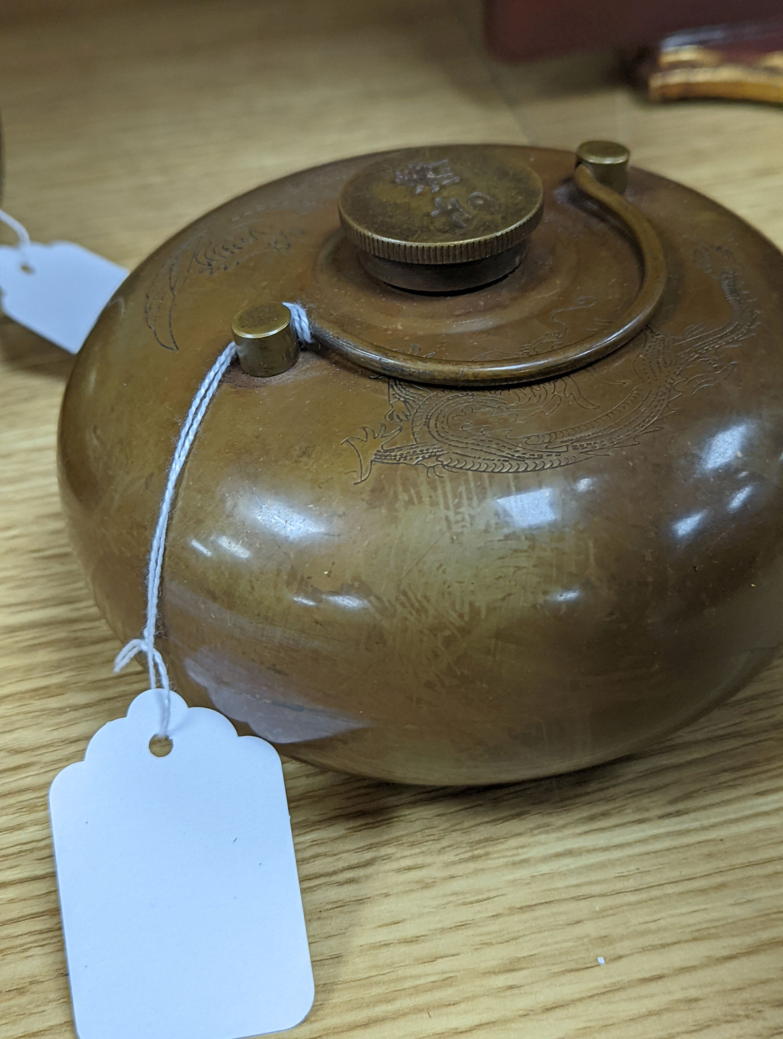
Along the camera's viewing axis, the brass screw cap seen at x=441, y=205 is 301 millimeters out.
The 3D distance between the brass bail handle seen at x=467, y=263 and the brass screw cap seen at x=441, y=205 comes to 14 millimeters.
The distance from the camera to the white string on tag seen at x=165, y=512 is 283 millimeters.
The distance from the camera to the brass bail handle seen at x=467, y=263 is 296 millimeters.
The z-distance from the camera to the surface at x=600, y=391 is 280 millimeters.
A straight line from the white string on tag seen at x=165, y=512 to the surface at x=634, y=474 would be 85 millimeters long.
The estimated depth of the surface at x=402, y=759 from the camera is 283 millimeters.
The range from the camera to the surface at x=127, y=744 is 290 millimeters.
